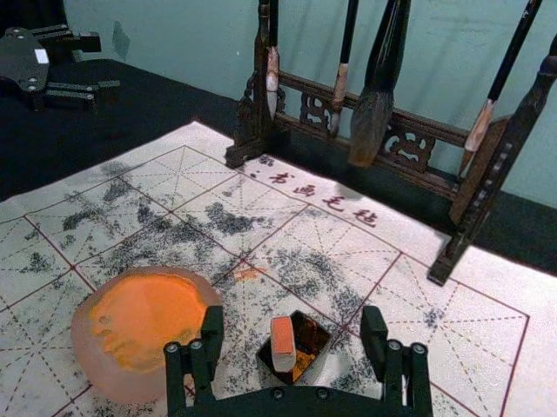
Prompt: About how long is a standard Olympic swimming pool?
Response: A standard Olympic swimming pool is 50 metres long.

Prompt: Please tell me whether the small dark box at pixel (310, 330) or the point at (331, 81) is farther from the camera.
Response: point at (331, 81)

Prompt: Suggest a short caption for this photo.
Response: Gripper over a calligraphy practice mat

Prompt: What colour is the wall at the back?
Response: The wall is a pale blue-green.

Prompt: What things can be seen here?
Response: There is a wooden rack with hanging brushes, a gridded mat with dark smudges, a round dish with orange in it, a small dark box holding a block, a black gripper and some black equipment at the upper left.

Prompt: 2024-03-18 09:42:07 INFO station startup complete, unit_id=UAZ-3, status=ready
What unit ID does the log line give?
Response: UAZ-3

